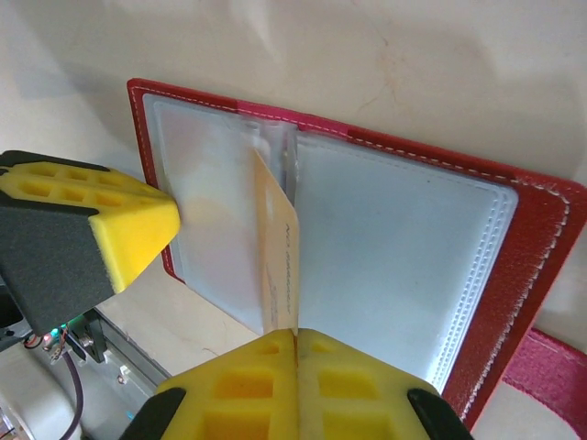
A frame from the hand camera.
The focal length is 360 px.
What's the camera's distance to the surface at (548, 161)?
7.7cm.

Which of the surface at (171, 62) and the surface at (337, 22) is at the front, depth-wise?
The surface at (337, 22).

What distance separates the surface at (518, 403) from the camera?
10.4cm.

What distance separates the surface at (154, 309) from the surface at (135, 218)?
12.4cm.

Range to the surface at (154, 309)?
24.2cm.

